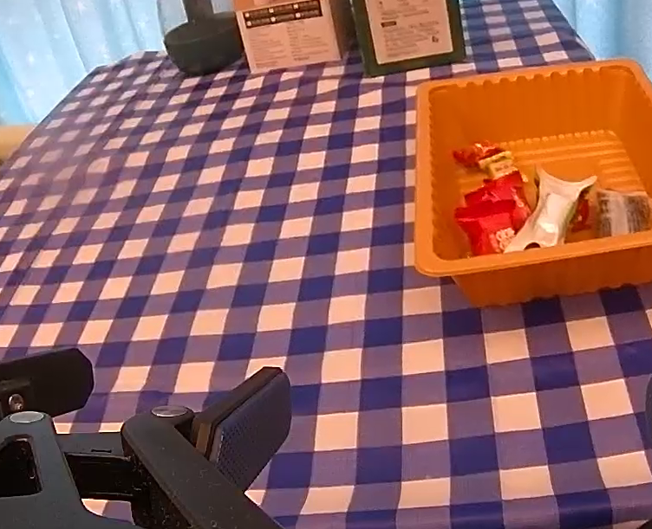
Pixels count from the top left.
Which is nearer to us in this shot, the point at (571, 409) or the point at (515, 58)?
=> point at (571, 409)
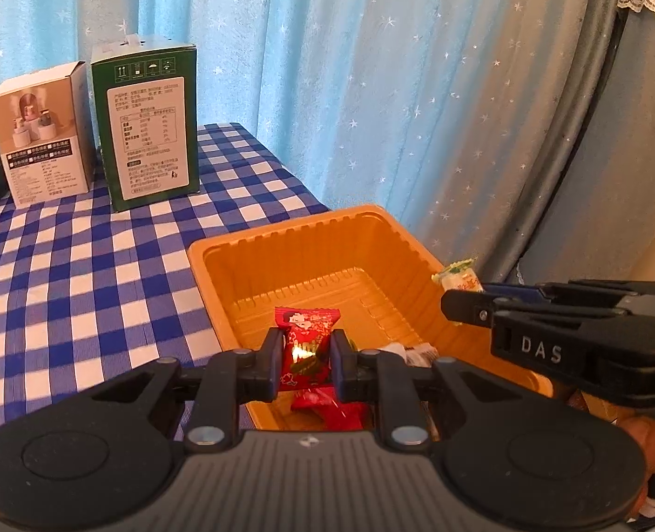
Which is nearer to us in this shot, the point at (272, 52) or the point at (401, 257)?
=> point at (401, 257)
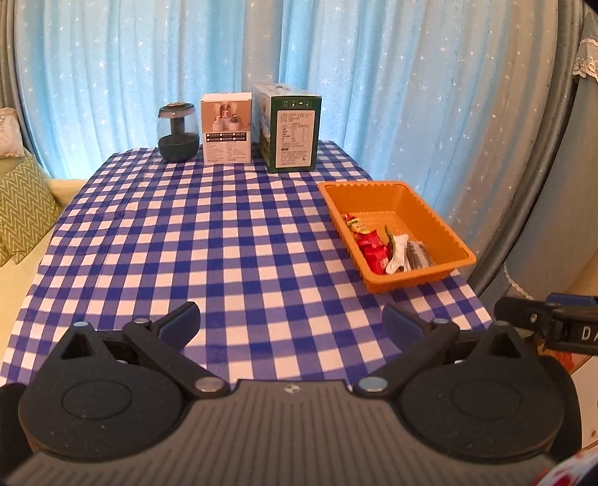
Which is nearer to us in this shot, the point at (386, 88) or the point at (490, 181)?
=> point at (386, 88)
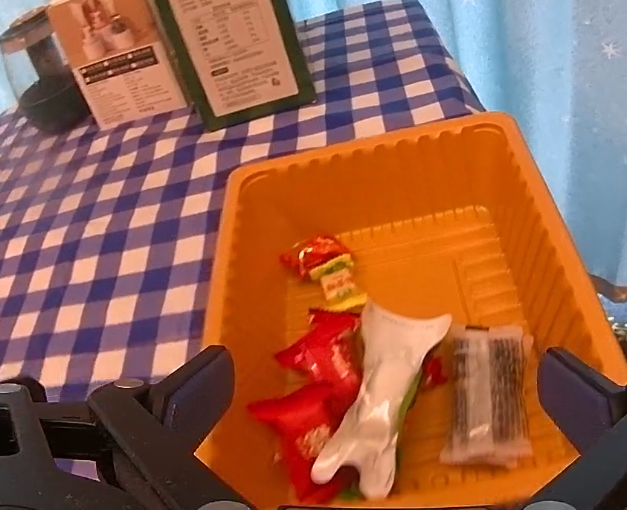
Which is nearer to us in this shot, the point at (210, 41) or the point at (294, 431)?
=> point at (294, 431)
